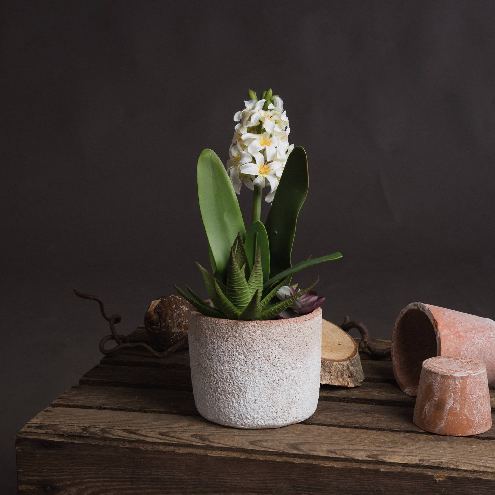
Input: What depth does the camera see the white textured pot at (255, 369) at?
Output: approx. 82.5 cm
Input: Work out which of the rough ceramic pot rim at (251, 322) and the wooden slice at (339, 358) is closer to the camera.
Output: the rough ceramic pot rim
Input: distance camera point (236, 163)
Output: approx. 87.1 cm
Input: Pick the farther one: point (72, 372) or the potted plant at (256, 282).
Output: point (72, 372)
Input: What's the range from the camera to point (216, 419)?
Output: approx. 85.1 cm
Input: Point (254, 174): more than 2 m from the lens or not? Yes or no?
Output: no
